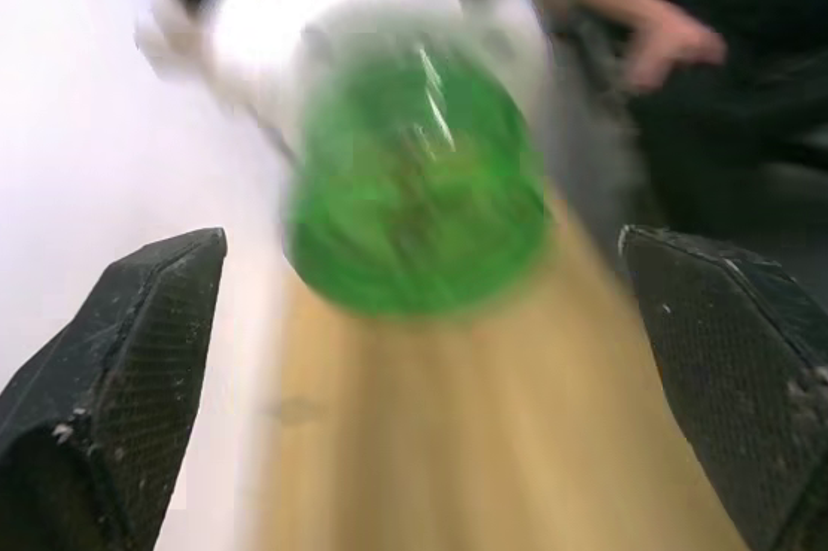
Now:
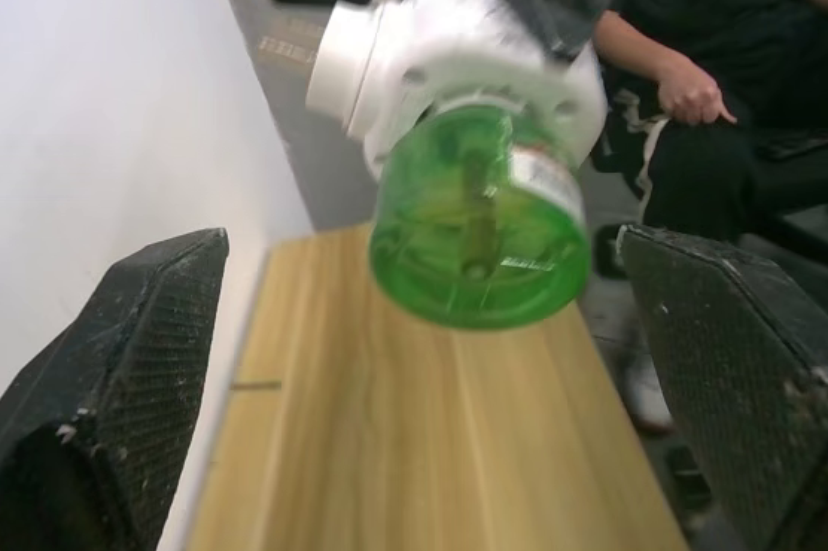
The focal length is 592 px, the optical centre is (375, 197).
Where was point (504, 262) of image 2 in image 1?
moved
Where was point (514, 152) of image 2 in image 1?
moved
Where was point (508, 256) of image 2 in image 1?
moved
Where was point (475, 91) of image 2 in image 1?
moved
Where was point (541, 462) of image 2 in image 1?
[610, 455]
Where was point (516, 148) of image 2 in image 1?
moved
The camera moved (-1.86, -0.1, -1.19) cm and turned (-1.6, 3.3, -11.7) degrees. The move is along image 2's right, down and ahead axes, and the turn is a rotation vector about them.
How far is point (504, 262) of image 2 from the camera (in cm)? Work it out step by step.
Match in image 1: it moved, so can't triangulate
Depth by eye ≈ 13.6 cm
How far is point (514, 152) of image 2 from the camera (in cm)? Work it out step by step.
Match in image 1: it moved, so can't triangulate
Depth by eye ≈ 13.1 cm
